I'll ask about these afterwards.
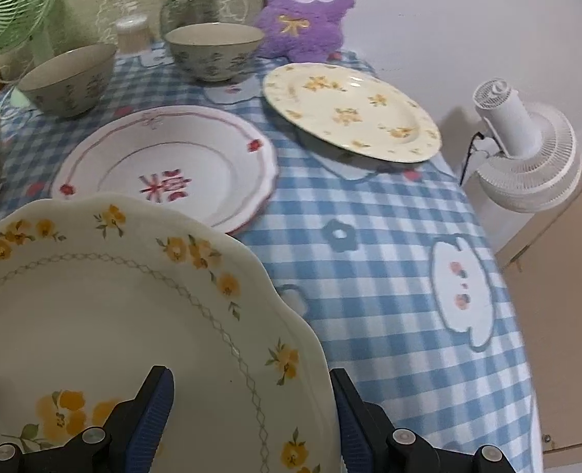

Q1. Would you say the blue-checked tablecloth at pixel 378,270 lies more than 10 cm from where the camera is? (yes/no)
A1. Yes

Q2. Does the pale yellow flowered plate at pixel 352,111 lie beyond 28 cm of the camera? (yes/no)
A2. Yes

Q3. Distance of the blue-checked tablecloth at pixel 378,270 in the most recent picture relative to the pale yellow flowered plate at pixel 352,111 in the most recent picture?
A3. 22.5 cm

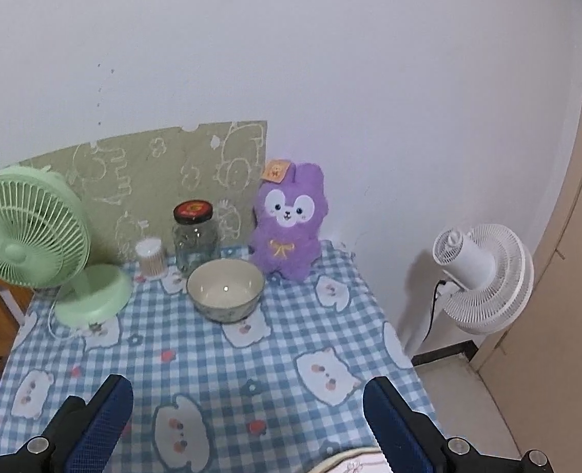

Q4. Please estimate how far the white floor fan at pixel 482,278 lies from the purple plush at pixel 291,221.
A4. 47.9 cm

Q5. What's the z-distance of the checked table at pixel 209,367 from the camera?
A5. 42.5 cm

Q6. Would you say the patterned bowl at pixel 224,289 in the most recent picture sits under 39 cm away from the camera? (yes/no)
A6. No

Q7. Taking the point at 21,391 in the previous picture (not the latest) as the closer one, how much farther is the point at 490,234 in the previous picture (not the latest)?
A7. 104.2 cm

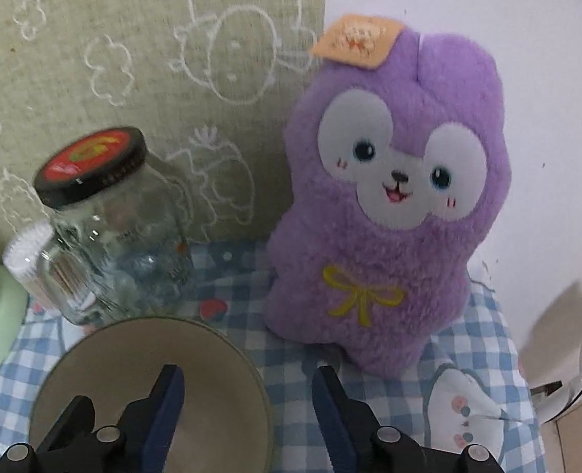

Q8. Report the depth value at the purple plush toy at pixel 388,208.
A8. 14.7 cm

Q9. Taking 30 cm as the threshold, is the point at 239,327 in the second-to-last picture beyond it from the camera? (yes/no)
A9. Yes

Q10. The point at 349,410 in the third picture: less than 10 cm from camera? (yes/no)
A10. Yes

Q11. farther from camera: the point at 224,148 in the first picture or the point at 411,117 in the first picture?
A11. The point at 411,117 in the first picture

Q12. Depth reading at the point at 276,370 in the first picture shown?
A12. 10.5 cm

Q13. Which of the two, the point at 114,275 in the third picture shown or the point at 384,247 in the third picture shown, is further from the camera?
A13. The point at 114,275 in the third picture shown

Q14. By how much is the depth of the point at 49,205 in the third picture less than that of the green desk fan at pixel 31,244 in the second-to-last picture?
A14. 17.8 cm

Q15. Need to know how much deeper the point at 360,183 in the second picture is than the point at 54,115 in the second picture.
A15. 26.4 cm

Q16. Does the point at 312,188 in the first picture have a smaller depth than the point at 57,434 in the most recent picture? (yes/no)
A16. No

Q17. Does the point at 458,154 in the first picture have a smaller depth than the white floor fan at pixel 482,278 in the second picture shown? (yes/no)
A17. No

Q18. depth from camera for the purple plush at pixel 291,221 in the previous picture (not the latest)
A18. 56.6 cm

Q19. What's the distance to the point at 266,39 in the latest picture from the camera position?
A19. 17.5 cm

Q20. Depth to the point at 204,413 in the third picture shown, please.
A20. 13.6 cm

